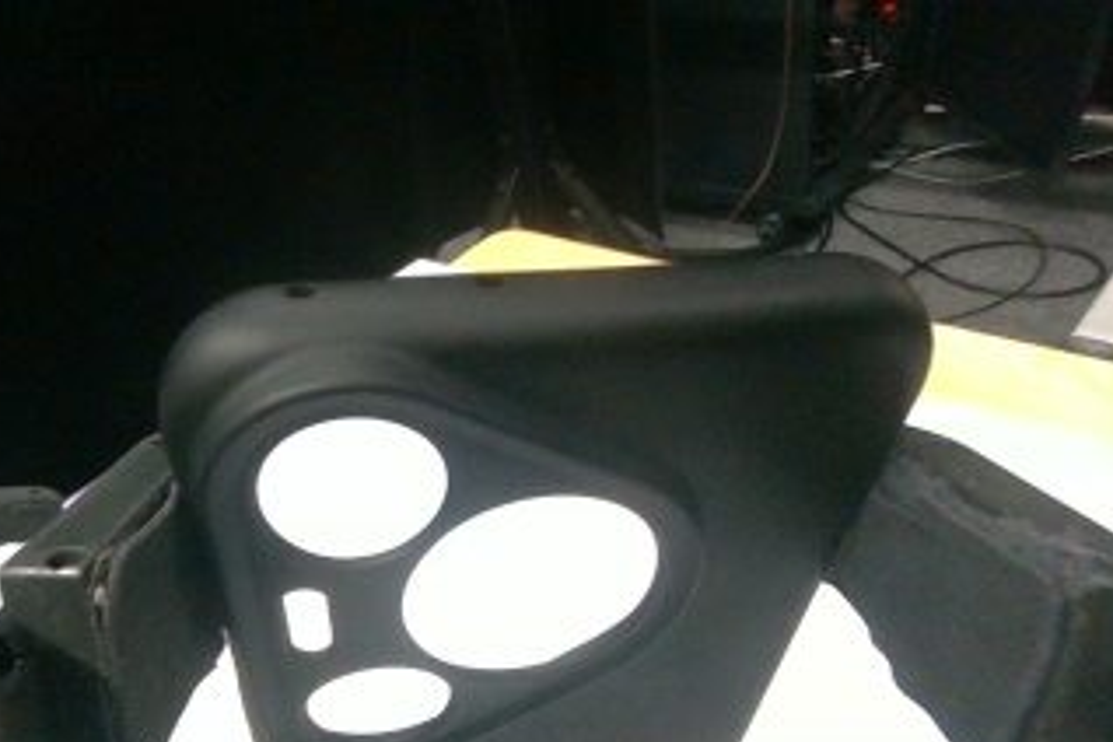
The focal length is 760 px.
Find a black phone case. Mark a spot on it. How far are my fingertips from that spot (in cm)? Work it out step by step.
Where the fingertips would meet: at (520, 462), depth ≈ 11.2 cm
Black phone case: at (544, 579), depth ≈ 8.4 cm
Ahead = object depth - fingertip depth = 8.4 - 11.2 = -2.8 cm
Right of the fingertips ≈ 0.0 cm
Down from the fingertips ≈ 1.1 cm
Total distance = sqrt(ahead^2 + right^2 + down^2) = sqrt((-2.8)^2 + 0.0^2 + 1.1^2) = 3.0 cm
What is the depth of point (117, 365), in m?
1.058
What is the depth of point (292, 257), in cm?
125.2
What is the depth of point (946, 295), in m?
1.406
